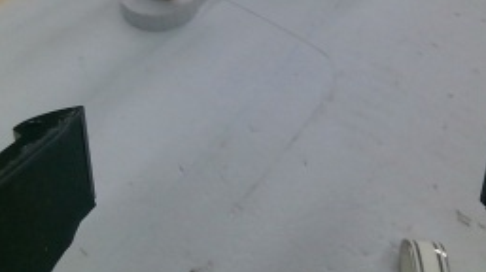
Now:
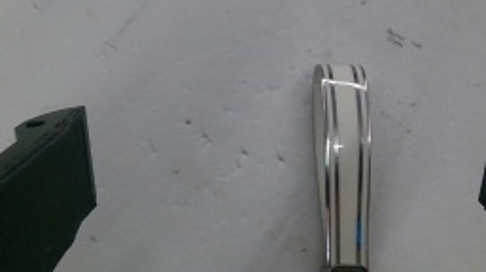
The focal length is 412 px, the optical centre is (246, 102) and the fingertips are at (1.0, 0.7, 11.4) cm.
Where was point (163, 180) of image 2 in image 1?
out of view
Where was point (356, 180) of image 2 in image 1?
out of view
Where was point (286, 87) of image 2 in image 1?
[377, 254]
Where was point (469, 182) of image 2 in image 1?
out of view
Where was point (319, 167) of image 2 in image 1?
out of view
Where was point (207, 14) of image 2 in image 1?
[312, 186]
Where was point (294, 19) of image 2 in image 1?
[380, 197]
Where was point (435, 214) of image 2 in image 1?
out of view
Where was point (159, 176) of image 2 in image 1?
out of view
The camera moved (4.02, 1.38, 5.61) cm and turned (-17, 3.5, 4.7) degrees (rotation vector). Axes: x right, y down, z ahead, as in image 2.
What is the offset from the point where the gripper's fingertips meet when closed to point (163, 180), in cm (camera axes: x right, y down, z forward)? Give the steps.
Match in image 1: out of view, so can't triangulate
Estimated depth ≈ 15.5 cm
Right of the camera = (x − centre x) × depth ÷ focal length = (163 − 246) × 15.5 ÷ 412 = -3.1 cm
Down from the camera = (y − centre y) × depth ÷ focal length = (180 − 102) × 15.5 ÷ 412 = 2.9 cm
Offset = (right, down, depth) − fingertips = (-3.1, 2.9, 15.5) − (1.0, 0.7, 11.4) = (-4.1, 2.2, 4.1) cm
Between the fingers? no
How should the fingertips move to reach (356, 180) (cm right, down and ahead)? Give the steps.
Match in image 1: out of view, so can't triangulate
Estimated depth ≈ 14.2 cm
Right of the camera = (x − centre x) × depth ÷ focal length = (356 − 246) × 14.2 ÷ 412 = 3.8 cm
Down from the camera = (y − centre y) × depth ÷ focal length = (180 − 102) × 14.2 ÷ 412 = 2.7 cm
Offset = (right, down, depth) − fingertips = (3.8, 2.7, 14.2) − (1.0, 0.7, 11.4) = (2.8, 2.0, 2.8) cm
Between the fingers? no
